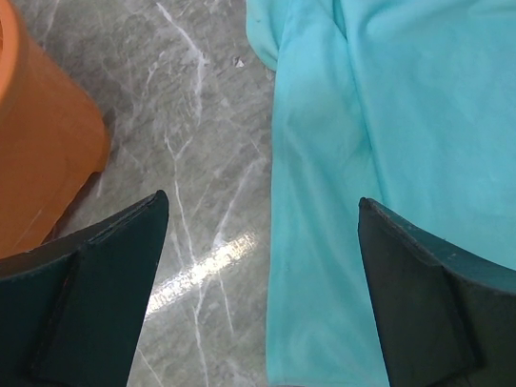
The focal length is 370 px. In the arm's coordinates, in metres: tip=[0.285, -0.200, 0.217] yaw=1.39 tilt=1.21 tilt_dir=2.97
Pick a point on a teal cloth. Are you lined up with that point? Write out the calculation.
Teal cloth: pixel (425, 49)
Spot straight below the gripper: (279, 251)
Error right in the image ≈ 0.151 m
Error up in the image ≈ 0.208 m
Image right, in the arm's axes = (cos(yaw), sin(yaw)) = (cos(1.39), sin(1.39)) = (0.180, 0.984)
Image up, in the arm's axes = (-sin(yaw), cos(yaw)) = (-0.984, 0.180)
Move = error right · image right + error up · image up = 0.151 · (0.180, 0.984) + 0.208 · (-0.984, 0.180) = (-0.177, 0.186) m
Target = tip + move = (0.285, -0.200) + (-0.177, 0.186) = (0.108, -0.014) m
Length of the move = √((-0.177)² + 0.186²) = 0.257 m
Lined up (within 0.02 m)? 0.257 ≥ 0.02, so no
